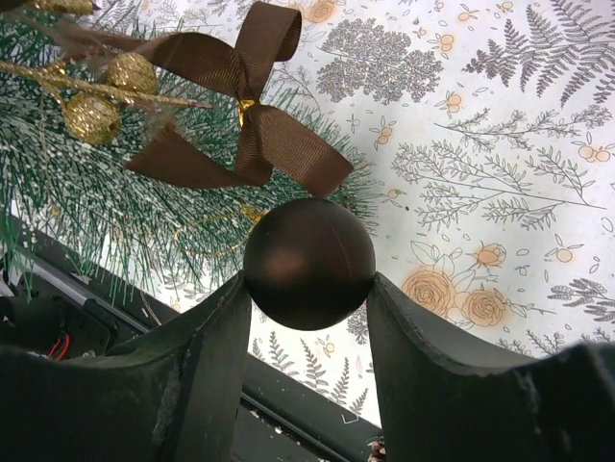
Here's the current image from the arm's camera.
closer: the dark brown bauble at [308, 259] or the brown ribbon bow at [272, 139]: The dark brown bauble
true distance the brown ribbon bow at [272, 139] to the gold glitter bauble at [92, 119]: 64 millimeters
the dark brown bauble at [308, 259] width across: 47 millimeters
